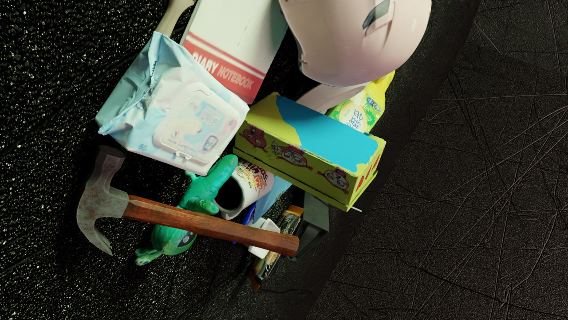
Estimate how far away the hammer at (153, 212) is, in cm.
50.6
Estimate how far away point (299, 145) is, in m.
0.621
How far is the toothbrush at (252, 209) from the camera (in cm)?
86.1
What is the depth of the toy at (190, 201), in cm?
57.3
